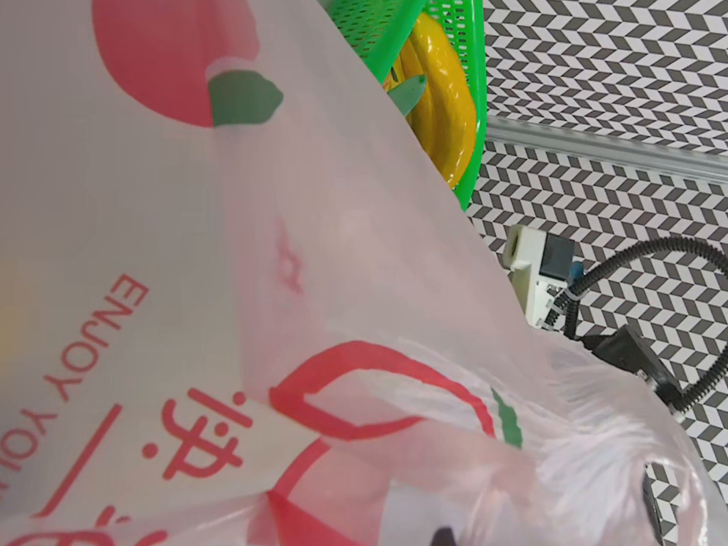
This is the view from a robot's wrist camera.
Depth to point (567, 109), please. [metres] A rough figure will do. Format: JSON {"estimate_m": 0.80}
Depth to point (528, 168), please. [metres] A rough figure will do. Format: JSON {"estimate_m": 0.92}
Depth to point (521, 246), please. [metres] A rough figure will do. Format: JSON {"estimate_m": 0.35}
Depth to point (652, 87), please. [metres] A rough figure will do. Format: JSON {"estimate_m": 0.67}
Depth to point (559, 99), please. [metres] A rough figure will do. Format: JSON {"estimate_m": 0.79}
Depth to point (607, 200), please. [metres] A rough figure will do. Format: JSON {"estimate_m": 0.86}
